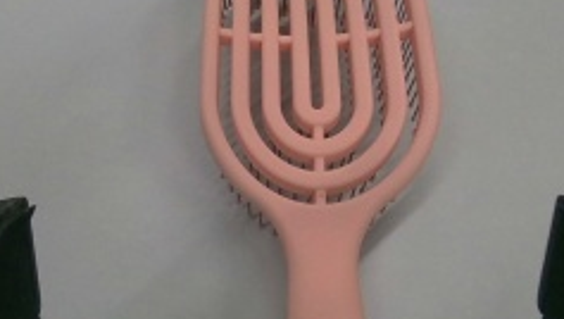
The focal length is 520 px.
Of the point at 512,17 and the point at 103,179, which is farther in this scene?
the point at 512,17

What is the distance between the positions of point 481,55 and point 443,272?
9.4 cm

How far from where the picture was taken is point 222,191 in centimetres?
17.9

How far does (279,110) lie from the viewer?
162 millimetres

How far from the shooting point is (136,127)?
187mm

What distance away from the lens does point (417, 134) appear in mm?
161

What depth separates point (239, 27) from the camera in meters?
0.17

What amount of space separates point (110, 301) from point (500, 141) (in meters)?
0.15

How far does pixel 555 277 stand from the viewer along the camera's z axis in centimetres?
9.0

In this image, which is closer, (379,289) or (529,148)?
(379,289)

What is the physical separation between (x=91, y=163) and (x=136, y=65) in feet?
0.15

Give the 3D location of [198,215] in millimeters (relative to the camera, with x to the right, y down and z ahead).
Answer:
(-29, 19, 174)

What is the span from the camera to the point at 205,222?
0.569 ft

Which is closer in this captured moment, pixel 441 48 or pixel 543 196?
pixel 543 196

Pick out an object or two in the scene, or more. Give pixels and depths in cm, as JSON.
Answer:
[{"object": "hairbrush", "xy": [322, 113], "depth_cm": 16.1}]

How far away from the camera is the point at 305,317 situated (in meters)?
0.14

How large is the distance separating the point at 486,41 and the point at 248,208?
0.12 m

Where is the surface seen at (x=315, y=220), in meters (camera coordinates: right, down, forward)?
(0.009, 0.018, 0.152)
